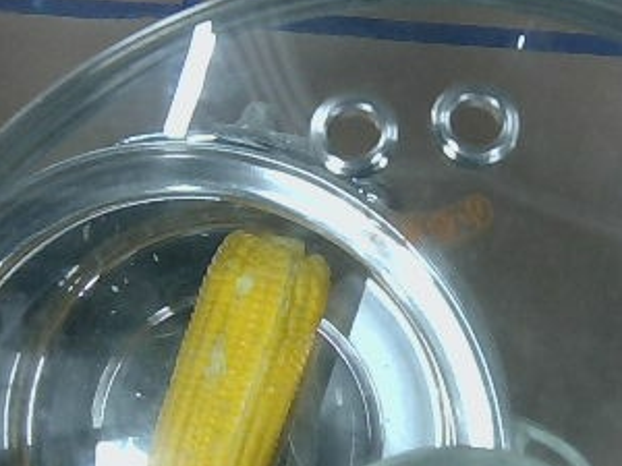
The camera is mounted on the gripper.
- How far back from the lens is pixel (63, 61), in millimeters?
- The depth is 507 mm.
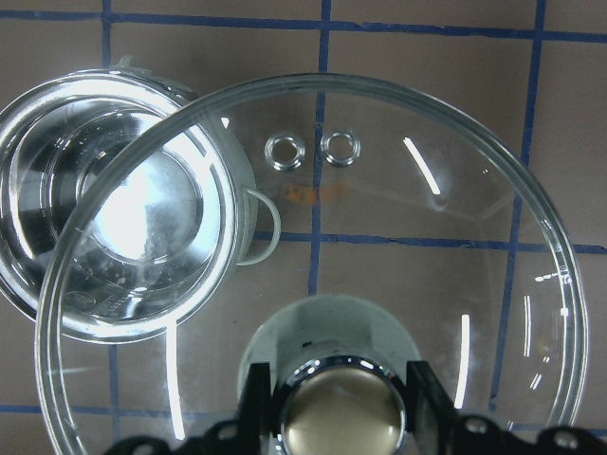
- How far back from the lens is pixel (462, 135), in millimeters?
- The depth is 203 mm.
